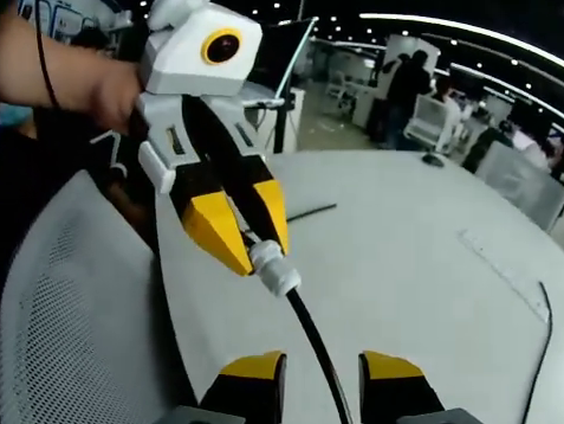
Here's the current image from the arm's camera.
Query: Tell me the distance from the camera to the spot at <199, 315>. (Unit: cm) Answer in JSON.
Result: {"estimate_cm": 27}
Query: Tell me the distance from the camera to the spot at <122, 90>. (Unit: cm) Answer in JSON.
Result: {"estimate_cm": 15}
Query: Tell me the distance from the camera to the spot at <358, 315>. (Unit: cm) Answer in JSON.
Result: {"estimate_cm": 29}
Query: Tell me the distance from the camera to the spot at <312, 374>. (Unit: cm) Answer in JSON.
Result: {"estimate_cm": 22}
